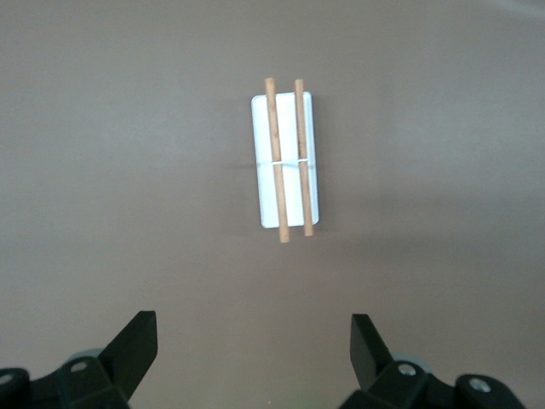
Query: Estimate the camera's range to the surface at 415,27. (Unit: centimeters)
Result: 57.6 centimeters.
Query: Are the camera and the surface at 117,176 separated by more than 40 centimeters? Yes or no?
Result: Yes.
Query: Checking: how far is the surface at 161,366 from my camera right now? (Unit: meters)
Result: 0.668 meters.
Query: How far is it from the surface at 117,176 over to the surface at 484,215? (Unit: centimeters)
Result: 69.6 centimeters.
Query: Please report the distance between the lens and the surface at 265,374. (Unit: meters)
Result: 0.669 meters.
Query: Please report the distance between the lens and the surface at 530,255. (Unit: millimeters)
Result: 628 millimeters.
